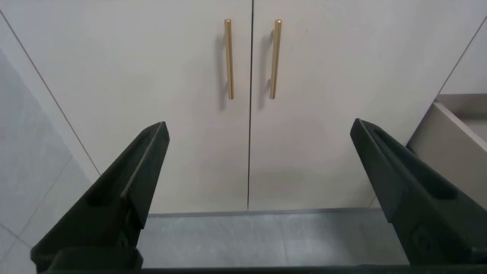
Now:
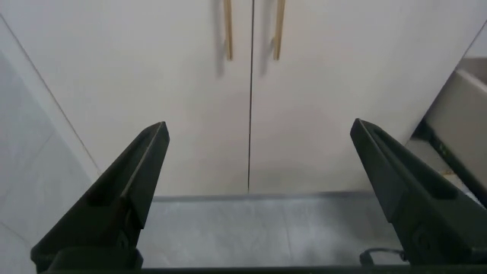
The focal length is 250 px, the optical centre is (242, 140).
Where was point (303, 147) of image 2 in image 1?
[299, 169]
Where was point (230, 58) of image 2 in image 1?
[230, 96]
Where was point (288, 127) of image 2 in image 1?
[284, 152]
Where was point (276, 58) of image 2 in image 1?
[272, 97]
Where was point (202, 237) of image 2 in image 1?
[204, 251]
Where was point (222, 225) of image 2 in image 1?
[223, 240]
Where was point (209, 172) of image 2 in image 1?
[211, 191]
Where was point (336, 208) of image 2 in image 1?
[331, 224]
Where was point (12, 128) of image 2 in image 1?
[36, 160]
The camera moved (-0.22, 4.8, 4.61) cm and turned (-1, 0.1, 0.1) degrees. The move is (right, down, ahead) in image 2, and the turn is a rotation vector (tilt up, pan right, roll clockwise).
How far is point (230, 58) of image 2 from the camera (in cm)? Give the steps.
Match in image 1: (230, 96)
Lens distortion: small
Without the rotation = (230, 96) rotated by (1, -0.1, -0.1) degrees = (229, 92)
Disparity in y = 92 - 58 = 34 px
Pixels from centre = 92 - 140 = -48 px
Depth = (focal length * move down - pixels from centre * move ahead) / disparity = (250 * 4.8 - (-48) * 4.61) / 34 = (1200 - (-221.28)) / 34 = 1421.28 / 34 = 41.8 cm
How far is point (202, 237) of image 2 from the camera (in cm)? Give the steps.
Match in image 1: (204, 251)
Lens distortion: small
Without the rotation = (204, 251) rotated by (1, -0.1, -0.1) degrees = (204, 246)
Disparity in y = 246 - 237 = 9 px, too small to triangulate
Depth: about 74.4 cm
